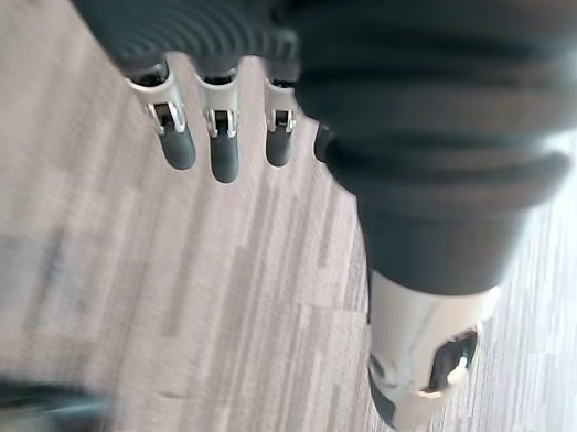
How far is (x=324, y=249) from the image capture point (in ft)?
2.766

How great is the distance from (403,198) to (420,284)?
0.056 m

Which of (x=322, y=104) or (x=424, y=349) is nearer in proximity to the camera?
(x=322, y=104)

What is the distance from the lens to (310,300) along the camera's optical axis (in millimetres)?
819

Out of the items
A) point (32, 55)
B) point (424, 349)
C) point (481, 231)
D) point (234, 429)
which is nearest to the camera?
point (481, 231)

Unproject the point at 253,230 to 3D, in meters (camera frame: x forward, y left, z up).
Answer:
(0.746, 0.080, -0.034)

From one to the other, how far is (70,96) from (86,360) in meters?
0.428

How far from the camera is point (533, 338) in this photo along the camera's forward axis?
139.3 cm

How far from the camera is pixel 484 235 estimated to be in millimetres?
94

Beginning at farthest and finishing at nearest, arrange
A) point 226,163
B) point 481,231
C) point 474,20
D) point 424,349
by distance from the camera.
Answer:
point 226,163
point 424,349
point 481,231
point 474,20

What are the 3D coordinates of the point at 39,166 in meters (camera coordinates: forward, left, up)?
(0.502, 0.380, 0.074)

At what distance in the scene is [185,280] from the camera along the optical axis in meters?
0.648

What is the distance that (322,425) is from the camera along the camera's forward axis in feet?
2.711

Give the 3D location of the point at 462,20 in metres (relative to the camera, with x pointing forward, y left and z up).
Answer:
(0.049, -0.024, 0.027)

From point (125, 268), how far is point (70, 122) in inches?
9.88

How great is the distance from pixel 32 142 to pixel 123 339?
13.74 inches

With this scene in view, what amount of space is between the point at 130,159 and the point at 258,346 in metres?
0.479

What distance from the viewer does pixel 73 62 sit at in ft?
1.746

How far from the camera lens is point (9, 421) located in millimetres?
453

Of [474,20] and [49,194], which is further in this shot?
[49,194]

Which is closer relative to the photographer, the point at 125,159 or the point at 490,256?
the point at 490,256

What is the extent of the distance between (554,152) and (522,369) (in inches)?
64.92

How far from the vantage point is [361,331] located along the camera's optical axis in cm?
88.5
